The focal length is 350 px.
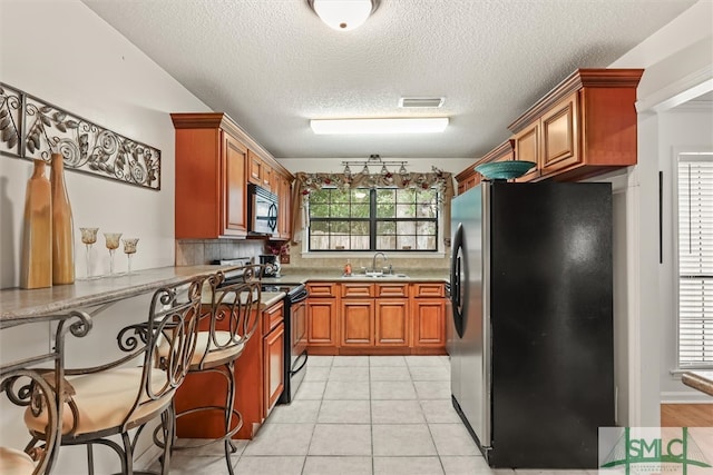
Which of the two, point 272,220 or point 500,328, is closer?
point 500,328

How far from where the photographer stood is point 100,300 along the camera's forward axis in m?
1.10

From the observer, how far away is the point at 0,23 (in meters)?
1.33

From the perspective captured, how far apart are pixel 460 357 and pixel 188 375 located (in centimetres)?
191

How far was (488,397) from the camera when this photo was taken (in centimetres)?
213

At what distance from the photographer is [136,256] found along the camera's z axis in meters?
2.13

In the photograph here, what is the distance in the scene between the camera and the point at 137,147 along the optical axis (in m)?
2.14

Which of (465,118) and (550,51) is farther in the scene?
(465,118)

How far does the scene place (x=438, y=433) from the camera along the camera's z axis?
2.49m

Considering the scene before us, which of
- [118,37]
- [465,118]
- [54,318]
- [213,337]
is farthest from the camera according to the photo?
[465,118]

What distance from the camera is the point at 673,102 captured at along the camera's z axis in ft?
6.46

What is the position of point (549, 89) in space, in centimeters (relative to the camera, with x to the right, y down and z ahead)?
(149, -114, 272)

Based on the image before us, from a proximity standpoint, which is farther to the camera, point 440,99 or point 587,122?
point 440,99

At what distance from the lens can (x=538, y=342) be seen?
2121 mm

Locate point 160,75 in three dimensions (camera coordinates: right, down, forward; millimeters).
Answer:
(-1318, -1097, 2387)

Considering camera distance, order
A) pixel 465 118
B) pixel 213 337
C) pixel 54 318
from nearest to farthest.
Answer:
pixel 54 318, pixel 213 337, pixel 465 118

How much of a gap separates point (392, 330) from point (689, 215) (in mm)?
3011

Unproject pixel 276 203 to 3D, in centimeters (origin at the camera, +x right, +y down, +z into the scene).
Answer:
(-87, -38, 388)

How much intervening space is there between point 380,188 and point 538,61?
9.60 ft

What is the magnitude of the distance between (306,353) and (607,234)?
2930 millimetres

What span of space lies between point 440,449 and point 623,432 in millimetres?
1095

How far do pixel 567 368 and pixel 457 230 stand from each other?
1.11 m

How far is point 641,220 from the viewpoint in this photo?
6.92 ft
